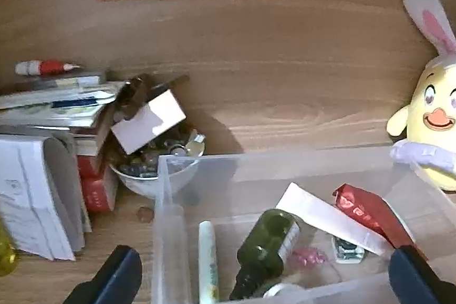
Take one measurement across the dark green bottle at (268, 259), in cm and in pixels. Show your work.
Actual size ≈ 4.0 cm
Opposite edges: (239, 248), (285, 266)
Apparent size = √((285 − 239)² + (266 − 248)²) = 49 px
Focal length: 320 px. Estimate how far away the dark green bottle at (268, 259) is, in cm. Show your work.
Distance from the camera = focal length × actual size ÷ apparent size = 320 × 4.0 ÷ 49 = 26.1 cm
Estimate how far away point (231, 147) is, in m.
0.431
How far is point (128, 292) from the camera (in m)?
0.094
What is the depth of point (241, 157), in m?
0.303
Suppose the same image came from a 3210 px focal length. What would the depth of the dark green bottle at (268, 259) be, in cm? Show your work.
Distance from the camera = focal length × actual size ÷ apparent size = 3210 × 4.0 ÷ 49 = 262.0 cm
